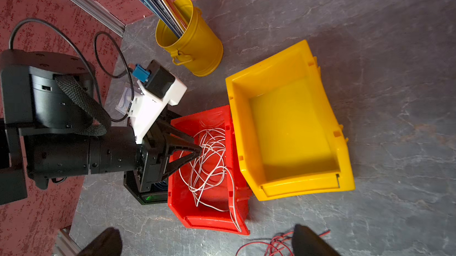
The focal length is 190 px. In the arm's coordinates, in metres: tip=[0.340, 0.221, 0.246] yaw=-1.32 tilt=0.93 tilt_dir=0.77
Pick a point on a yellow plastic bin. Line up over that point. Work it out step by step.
Yellow plastic bin: pixel (292, 152)
Spot straight below the gripper: (291, 210)
Offset right in the picture ≈ 0.013 m
Offset up in the picture ≈ 0.080 m
Picture right, in the arm's axes = (cos(yaw), sin(yaw)) = (cos(-1.32), sin(-1.32)) = (0.248, -0.969)
Picture up, in the arm's axes = (-sin(yaw), cos(yaw)) = (0.969, 0.248)
Move = offset right × picture right + offset up × picture up = 0.013 × (0.248, -0.969) + 0.080 × (0.969, 0.248) = (0.081, 0.007) m
Target = tip + move = (0.340, 0.221) + (0.081, 0.007) = (0.421, 0.228) m
Length of the move = √(0.081² + 0.007²) = 0.081 m
Lined up to begin with (within 0.02 m)? 0.081 ≥ 0.02, so no
